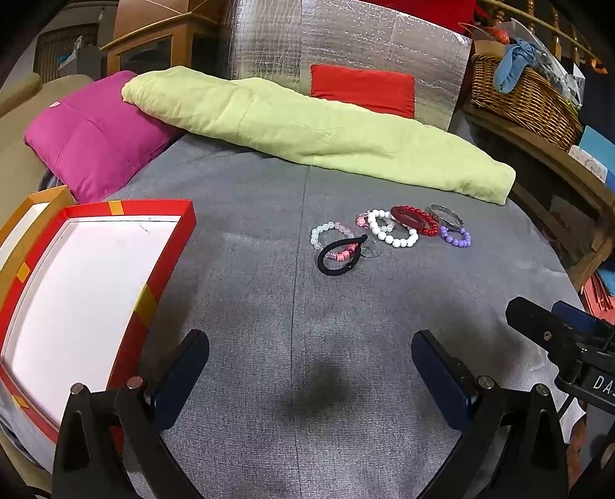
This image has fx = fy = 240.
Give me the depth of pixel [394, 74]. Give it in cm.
It's roughly 71.0cm from the lens.
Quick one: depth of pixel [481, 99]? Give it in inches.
I'd estimate 21.5in.
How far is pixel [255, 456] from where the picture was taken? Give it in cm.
The camera is 10.2cm from pixel [255, 456].
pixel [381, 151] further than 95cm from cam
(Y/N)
N
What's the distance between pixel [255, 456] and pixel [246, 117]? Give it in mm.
approx 442mm
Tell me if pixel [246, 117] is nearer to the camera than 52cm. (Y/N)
Y
